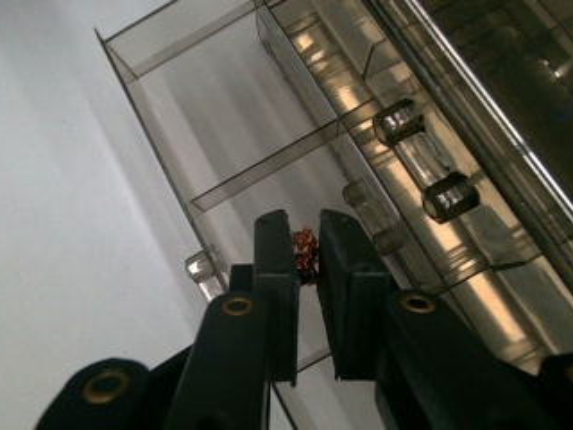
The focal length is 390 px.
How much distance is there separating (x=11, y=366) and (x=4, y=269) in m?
0.048

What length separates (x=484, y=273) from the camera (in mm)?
122

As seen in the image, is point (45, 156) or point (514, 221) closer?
point (514, 221)

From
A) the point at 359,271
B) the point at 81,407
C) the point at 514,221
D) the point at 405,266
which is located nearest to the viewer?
the point at 81,407

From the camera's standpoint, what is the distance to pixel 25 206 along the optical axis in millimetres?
198

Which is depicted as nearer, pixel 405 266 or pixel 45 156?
pixel 405 266

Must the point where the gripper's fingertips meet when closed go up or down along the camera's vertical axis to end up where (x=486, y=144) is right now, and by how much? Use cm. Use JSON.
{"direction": "up", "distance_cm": 2.3}

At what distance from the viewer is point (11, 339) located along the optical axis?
0.605 feet

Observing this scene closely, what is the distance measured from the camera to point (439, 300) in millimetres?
72

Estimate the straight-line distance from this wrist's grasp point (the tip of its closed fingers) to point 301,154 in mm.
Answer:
96

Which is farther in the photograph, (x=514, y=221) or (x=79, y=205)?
(x=79, y=205)

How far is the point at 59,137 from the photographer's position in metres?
0.207

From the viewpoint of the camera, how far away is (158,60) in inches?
8.48

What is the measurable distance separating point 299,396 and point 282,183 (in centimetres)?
10.1

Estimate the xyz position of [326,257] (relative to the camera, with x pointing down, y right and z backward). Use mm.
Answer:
(10, 9, -91)

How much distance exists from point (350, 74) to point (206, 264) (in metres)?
0.086

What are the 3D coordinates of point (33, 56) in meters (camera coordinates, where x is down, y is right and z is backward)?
(-0.092, -0.147, -0.218)

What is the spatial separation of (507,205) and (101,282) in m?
0.177

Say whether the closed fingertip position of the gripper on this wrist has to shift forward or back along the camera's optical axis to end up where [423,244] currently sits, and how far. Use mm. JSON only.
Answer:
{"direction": "forward", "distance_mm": 36}

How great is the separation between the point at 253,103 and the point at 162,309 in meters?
0.116

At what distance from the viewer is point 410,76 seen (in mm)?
104

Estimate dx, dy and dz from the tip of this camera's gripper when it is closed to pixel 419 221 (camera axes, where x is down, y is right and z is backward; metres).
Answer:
(-0.004, 0.043, -0.027)

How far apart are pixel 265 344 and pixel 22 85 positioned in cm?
23.3

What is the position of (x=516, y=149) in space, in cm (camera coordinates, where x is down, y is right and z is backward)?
(-1.4, 5.1, -8.8)

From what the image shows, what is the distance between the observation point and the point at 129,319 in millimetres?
185

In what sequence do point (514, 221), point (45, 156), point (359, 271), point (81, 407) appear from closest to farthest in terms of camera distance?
point (81, 407), point (359, 271), point (514, 221), point (45, 156)

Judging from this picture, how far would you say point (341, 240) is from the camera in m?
0.086
